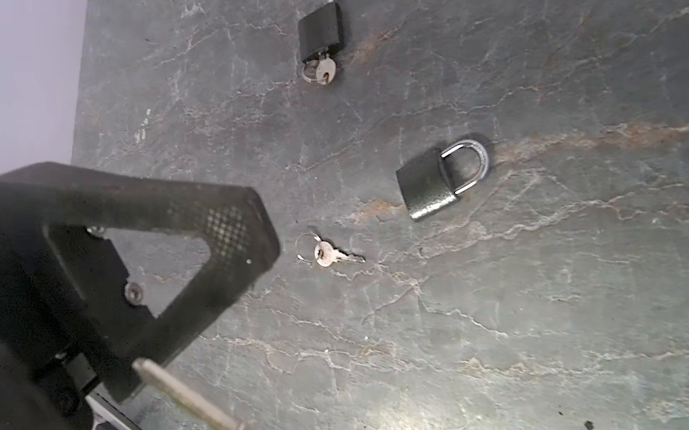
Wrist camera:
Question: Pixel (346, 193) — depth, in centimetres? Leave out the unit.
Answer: 31.6

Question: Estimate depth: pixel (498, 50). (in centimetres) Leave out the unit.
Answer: 27.1

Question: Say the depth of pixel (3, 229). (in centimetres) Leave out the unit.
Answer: 11.2

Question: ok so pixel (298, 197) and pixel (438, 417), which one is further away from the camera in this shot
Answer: pixel (298, 197)

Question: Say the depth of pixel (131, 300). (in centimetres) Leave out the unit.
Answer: 12.5

